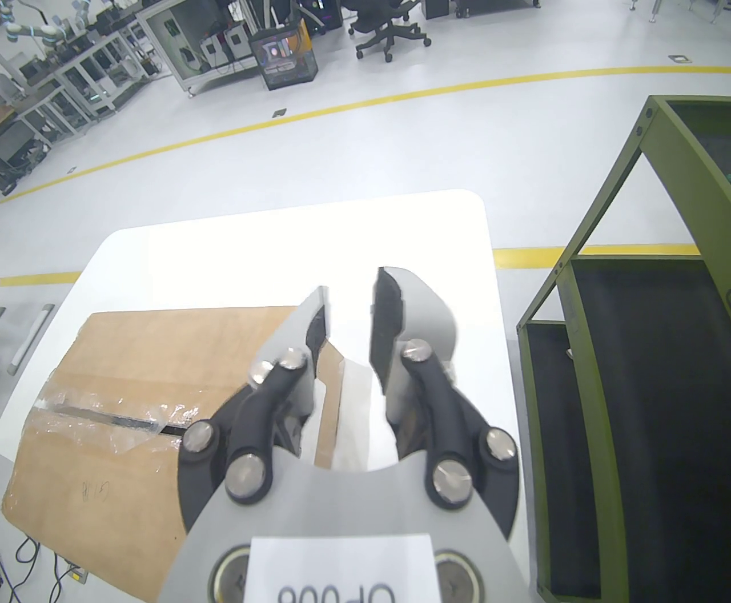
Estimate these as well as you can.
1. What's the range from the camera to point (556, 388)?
approx. 70.0 cm
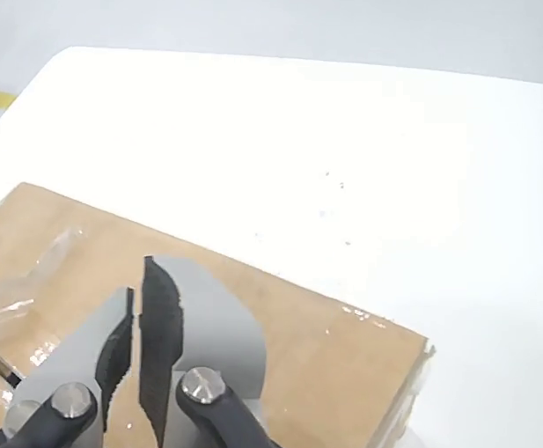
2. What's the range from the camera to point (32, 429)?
approx. 6.5 cm
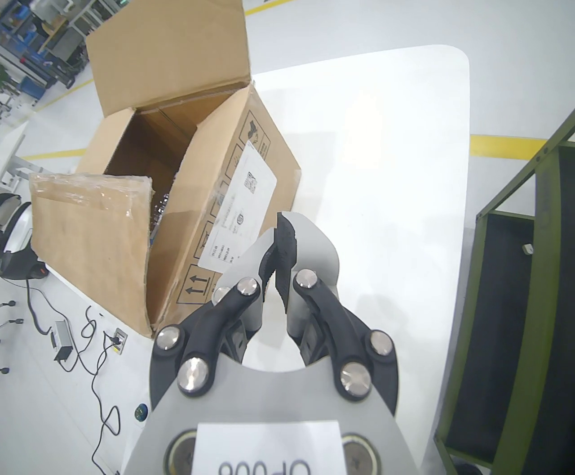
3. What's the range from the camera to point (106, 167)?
approx. 26.4 cm
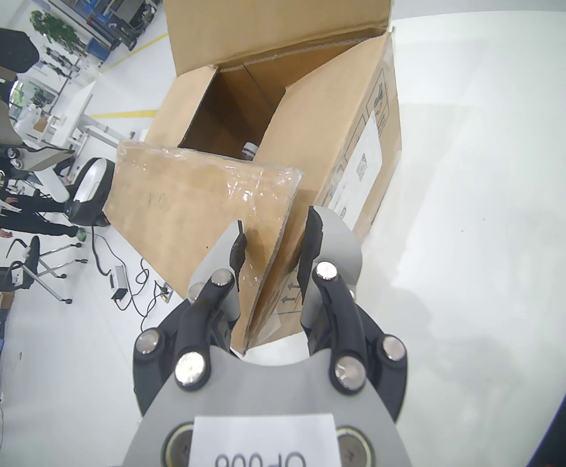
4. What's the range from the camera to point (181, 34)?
approx. 25.1 cm
